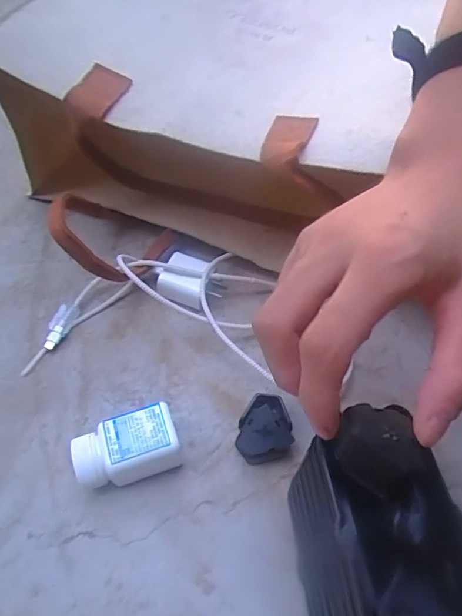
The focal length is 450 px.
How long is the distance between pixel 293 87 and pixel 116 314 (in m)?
0.247

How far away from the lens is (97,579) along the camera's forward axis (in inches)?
11.31

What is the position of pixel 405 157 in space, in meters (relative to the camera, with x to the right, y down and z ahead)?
(0.090, -0.078, 0.234)

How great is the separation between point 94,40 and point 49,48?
0.040m

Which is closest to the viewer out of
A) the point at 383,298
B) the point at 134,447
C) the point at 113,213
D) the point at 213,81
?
the point at 383,298

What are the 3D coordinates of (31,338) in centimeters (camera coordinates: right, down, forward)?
(-17.2, 2.6, 39.0)

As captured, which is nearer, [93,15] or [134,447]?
[134,447]

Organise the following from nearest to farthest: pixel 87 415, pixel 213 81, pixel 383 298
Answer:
1. pixel 383 298
2. pixel 87 415
3. pixel 213 81

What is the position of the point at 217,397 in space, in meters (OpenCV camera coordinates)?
(-0.011, 0.072, 0.365)

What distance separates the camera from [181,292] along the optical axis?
15.98 inches

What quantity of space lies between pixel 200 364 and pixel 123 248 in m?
0.154

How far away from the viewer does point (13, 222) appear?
0.471 metres

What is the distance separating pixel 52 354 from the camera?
38.0cm

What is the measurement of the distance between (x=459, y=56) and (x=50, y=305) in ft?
1.165

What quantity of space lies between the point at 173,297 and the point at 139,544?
0.649ft

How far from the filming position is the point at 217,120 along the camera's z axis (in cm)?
36.2

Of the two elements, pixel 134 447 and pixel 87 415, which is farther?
pixel 87 415

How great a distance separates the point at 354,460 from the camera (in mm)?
200

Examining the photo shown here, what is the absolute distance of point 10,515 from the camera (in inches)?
12.05

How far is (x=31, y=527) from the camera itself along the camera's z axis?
0.994ft

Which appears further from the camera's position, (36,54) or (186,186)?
(186,186)

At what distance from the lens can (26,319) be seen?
15.71 inches

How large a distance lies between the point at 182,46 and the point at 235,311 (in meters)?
0.256
